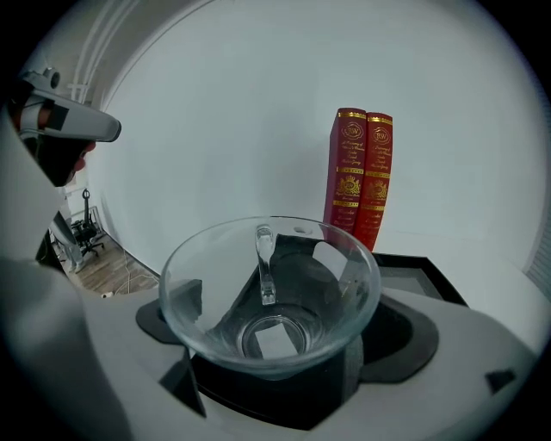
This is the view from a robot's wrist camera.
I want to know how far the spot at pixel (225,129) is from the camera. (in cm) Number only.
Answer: 38.6
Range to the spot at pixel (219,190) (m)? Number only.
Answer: 0.475
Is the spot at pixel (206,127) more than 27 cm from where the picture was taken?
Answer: yep
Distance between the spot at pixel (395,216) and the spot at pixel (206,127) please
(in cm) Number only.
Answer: 73.8
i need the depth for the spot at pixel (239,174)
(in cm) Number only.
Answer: 43.0
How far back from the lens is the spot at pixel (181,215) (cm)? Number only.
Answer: 59.3
